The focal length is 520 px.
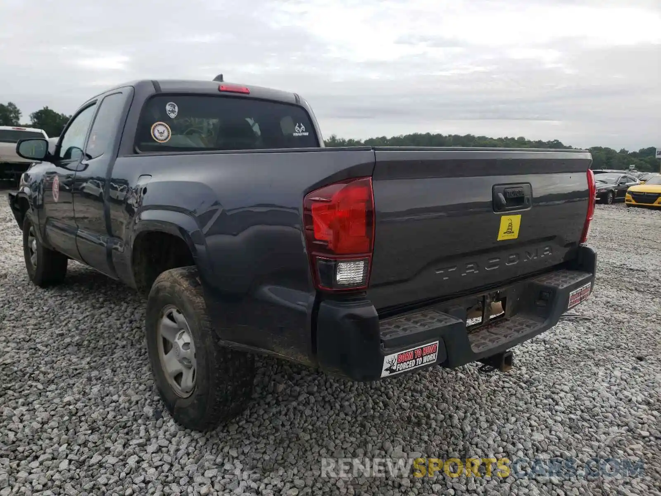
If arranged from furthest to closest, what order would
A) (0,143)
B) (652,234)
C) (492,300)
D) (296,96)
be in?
(0,143) → (652,234) → (296,96) → (492,300)

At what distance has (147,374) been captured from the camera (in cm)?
346

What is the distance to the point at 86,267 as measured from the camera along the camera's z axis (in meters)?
6.38

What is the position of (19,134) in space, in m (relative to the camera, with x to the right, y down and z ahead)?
(-9.63, -3.50, 15.98)

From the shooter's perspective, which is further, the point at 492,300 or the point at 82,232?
the point at 82,232

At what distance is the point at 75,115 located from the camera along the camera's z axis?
183 inches

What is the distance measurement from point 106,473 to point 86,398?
79cm

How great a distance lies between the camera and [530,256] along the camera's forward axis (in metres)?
2.85

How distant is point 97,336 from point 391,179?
119 inches

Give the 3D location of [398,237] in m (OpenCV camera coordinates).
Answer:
(0.28, -0.04, 2.13)

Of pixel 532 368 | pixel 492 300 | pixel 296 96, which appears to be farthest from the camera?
pixel 296 96

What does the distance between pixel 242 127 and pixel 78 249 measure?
5.25 ft

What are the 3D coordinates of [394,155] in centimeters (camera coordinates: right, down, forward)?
(26, -37, 209)

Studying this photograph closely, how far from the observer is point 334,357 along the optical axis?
6.69 feet

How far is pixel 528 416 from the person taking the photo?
3.09 metres

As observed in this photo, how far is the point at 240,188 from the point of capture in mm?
2330

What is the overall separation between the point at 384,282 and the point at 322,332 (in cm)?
34

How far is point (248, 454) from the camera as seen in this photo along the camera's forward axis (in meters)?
2.65

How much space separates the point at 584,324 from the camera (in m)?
4.75

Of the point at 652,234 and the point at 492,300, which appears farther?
the point at 652,234

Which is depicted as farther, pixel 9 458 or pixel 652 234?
pixel 652 234

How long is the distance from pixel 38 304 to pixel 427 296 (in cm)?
403

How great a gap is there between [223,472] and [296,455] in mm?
375
